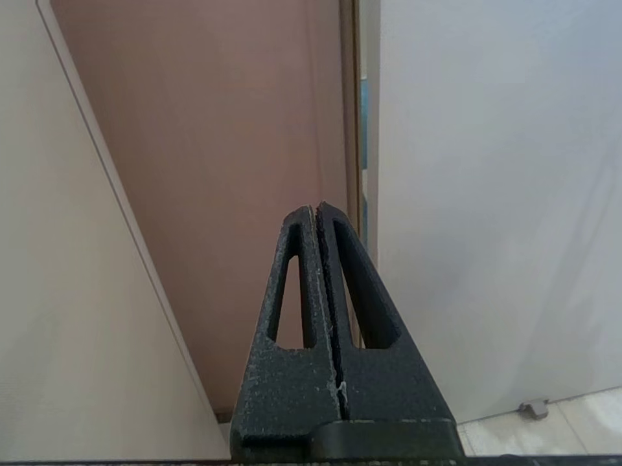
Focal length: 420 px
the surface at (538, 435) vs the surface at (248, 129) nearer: surface at (248, 129)
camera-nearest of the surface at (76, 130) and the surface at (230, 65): surface at (76, 130)
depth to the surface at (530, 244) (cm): 61.7
